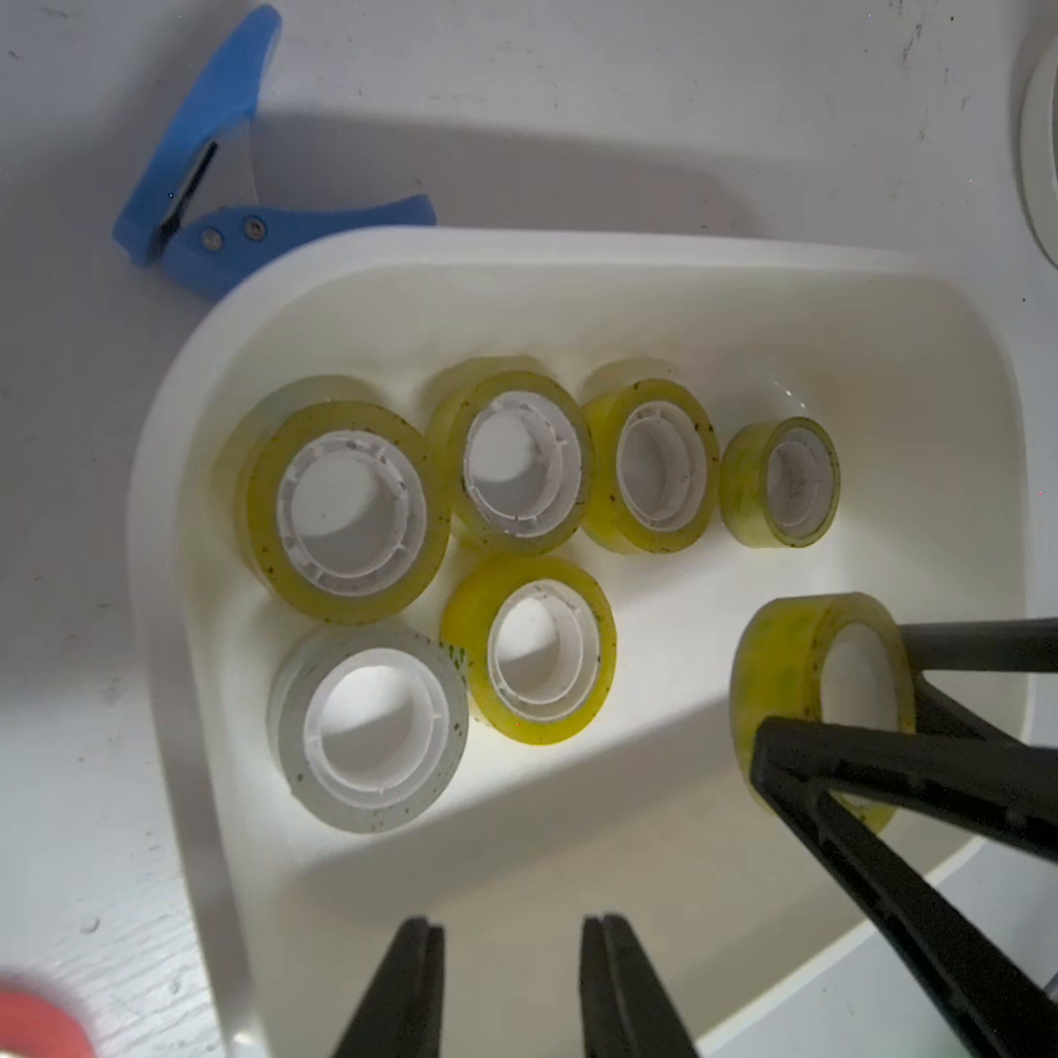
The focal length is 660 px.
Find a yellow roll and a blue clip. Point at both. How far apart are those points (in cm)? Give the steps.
Yellow roll: pixel (538, 695), depth ≈ 18.0 cm
Blue clip: pixel (213, 249), depth ≈ 13.4 cm
Difference in the image plane ≈ 11.5 cm
Depth difference = 18.0 − 13.4 = 4.6 cm
Straight-line distance = √(difference in the image plane² + depth difference²) = √(11.5² + 4.6²) = 12.4 cm
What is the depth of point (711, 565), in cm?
22.6
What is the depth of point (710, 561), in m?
0.226
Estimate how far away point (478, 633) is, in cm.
16.5
